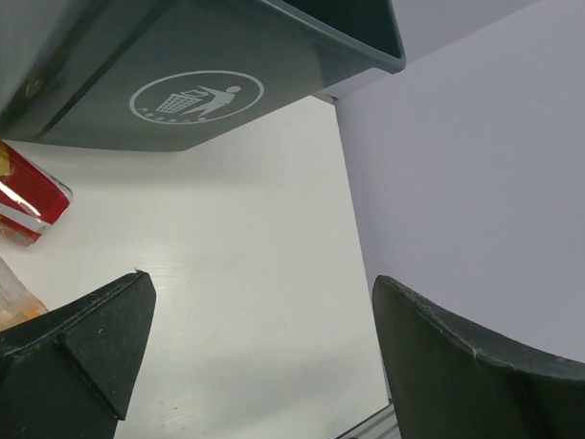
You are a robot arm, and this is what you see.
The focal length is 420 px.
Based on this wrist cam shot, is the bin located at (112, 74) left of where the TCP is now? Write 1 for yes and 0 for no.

1

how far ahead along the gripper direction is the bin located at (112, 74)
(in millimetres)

222 millimetres

